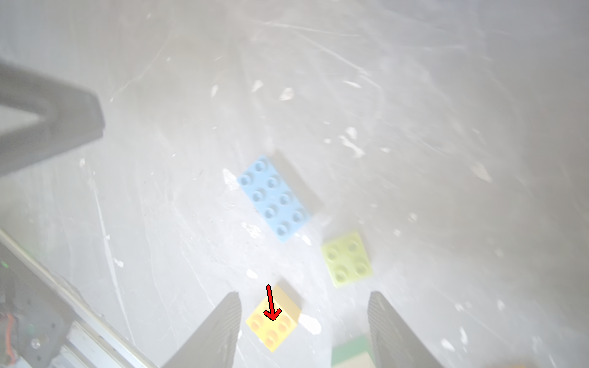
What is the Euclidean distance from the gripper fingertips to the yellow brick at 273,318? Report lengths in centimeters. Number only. 9.1
